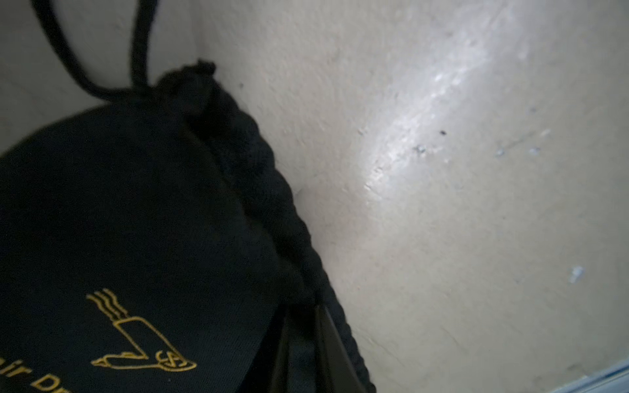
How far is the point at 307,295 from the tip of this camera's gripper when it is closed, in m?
0.015

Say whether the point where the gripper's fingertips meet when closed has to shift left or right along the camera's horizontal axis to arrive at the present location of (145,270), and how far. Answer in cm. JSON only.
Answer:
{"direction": "left", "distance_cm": 6.1}

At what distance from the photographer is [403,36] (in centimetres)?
6.1

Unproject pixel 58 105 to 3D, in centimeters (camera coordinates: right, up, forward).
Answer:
(-7.9, 2.6, 7.1)

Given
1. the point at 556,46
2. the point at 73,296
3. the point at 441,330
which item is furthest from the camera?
the point at 441,330

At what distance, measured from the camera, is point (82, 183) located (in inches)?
2.80

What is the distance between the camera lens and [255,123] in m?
0.070

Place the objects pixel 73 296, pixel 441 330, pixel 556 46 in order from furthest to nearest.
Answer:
pixel 441 330, pixel 73 296, pixel 556 46

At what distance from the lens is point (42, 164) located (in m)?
0.069

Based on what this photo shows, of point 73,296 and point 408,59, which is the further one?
point 73,296

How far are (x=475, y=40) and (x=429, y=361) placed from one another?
149 mm

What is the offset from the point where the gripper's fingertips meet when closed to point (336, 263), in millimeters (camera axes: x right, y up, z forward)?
(14, 21, 1)

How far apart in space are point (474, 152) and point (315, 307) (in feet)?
0.255

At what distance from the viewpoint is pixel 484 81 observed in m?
0.065

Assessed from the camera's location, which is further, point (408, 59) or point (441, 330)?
point (441, 330)

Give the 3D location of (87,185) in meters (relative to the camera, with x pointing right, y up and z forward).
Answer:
(-0.070, 0.002, 0.071)

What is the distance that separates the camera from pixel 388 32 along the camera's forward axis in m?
0.060

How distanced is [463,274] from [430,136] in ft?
0.212

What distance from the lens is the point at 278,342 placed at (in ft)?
0.218

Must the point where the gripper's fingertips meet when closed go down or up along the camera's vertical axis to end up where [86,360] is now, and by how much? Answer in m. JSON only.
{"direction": "down", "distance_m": 0.032}

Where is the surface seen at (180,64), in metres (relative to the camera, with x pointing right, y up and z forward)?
(-0.036, 0.035, 0.064)

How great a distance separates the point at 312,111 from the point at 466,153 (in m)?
0.054

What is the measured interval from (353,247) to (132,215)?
0.271 ft

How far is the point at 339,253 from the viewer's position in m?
0.094

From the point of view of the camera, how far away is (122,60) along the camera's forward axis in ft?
0.211

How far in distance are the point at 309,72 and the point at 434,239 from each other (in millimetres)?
77

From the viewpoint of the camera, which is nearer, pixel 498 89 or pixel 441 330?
pixel 498 89
